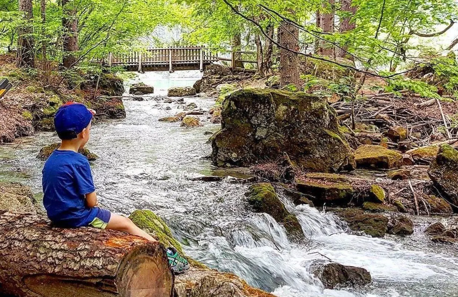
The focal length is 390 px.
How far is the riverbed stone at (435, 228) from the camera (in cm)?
668.8
